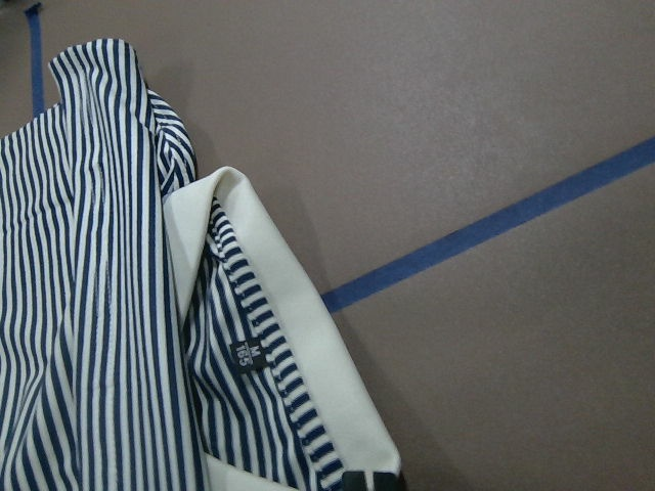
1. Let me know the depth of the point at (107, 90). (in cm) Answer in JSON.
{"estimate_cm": 27.2}
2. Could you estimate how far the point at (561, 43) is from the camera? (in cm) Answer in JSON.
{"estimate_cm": 22.4}
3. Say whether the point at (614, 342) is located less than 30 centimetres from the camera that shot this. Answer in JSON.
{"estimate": true}
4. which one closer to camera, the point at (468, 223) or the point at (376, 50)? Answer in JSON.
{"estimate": "point at (468, 223)"}
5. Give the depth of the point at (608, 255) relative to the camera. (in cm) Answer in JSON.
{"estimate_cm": 18.1}
